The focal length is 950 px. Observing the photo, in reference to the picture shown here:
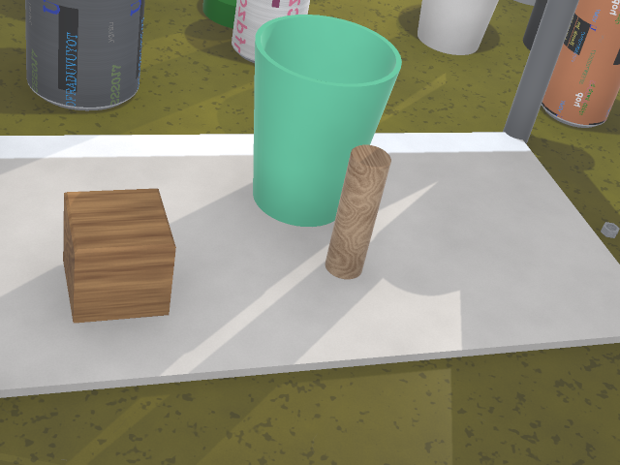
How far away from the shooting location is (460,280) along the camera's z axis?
537 millimetres

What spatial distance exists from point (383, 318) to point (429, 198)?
123 millimetres

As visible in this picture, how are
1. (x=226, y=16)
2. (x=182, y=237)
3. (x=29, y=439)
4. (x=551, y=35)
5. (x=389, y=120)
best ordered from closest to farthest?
(x=29, y=439) < (x=182, y=237) < (x=551, y=35) < (x=389, y=120) < (x=226, y=16)

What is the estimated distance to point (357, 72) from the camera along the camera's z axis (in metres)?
0.55

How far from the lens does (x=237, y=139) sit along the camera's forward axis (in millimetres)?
612

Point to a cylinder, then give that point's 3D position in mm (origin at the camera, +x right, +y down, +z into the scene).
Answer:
[357, 210], at (25, -11, 491)

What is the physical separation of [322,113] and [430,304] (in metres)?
0.12

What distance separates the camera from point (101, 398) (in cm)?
43.3

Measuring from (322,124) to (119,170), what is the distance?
0.453 ft

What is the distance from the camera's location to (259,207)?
1.833 ft

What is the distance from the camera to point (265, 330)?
0.48m

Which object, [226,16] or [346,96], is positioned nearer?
[346,96]

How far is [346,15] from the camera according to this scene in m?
0.80

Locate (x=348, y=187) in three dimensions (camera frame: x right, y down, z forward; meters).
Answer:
(0.020, -0.023, 0.487)

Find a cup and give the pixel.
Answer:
(314, 111)

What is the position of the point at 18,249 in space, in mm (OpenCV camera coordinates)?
(-152, 9, 495)

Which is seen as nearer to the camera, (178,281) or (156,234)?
(156,234)

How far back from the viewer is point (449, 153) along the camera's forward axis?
0.64 metres

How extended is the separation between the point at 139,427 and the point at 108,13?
273 millimetres
